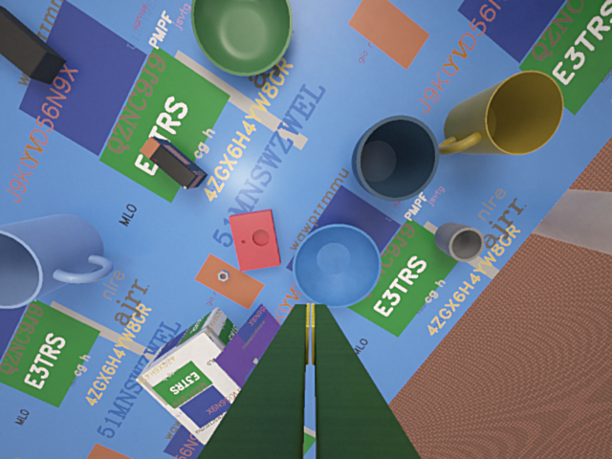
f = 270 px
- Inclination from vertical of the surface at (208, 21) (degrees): 48 degrees
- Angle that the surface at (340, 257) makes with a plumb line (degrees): 90 degrees
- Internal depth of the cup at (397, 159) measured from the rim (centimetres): 7.2 cm
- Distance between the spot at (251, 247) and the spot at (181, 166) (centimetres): 12.1 cm
